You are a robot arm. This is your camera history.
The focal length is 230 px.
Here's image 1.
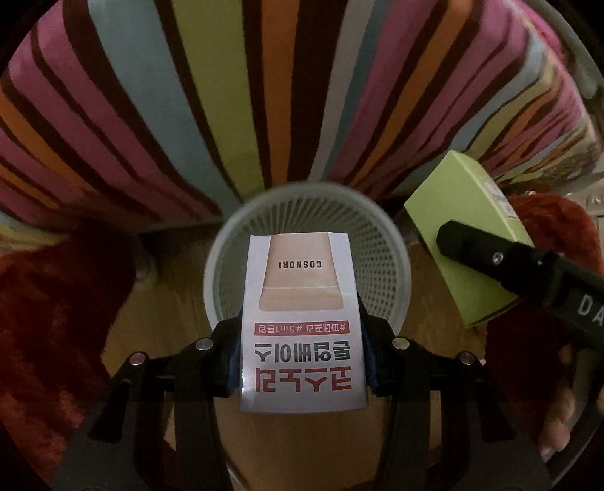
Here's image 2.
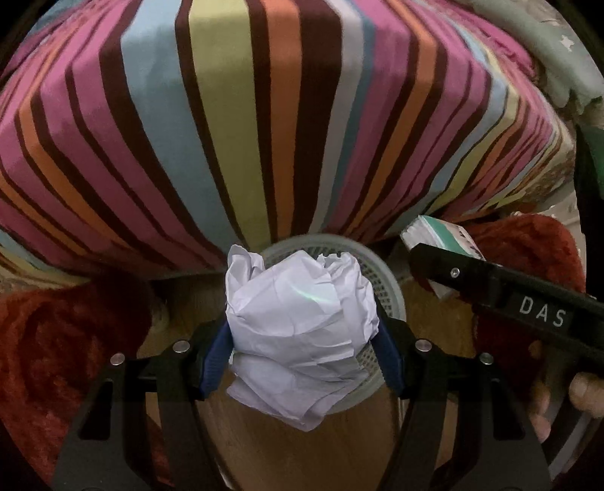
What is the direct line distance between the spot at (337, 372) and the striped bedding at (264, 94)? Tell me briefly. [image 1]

About 14.2 centimeters, straight-line.

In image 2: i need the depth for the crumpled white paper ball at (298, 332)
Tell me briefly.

Close to 8.4 centimeters.

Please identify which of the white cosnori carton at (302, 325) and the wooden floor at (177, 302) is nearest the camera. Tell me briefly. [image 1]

Looks like the white cosnori carton.

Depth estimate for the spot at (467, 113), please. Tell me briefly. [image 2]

Estimated at 13.6 centimeters.

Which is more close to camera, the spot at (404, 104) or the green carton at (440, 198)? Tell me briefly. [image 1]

Going with the green carton at (440, 198).

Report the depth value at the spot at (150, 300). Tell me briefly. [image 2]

About 37.6 centimeters.

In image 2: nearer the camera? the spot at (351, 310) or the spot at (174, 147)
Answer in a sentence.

The spot at (351, 310) sits closer.

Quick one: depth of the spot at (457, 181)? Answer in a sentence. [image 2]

It's roughly 24.5 centimeters from the lens.

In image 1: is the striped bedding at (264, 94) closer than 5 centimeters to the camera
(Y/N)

N

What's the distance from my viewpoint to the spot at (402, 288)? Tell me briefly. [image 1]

27.3 centimeters from the camera.

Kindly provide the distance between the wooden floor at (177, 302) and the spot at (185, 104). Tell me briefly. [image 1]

Somewhere around 43.1 centimeters.

